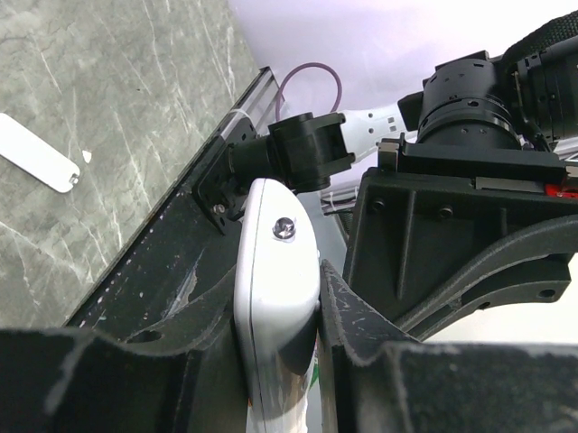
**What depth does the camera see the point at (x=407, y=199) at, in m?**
0.168 meters

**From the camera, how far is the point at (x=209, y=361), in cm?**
6.8 centimeters

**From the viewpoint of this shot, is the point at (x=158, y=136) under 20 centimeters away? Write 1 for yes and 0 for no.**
0

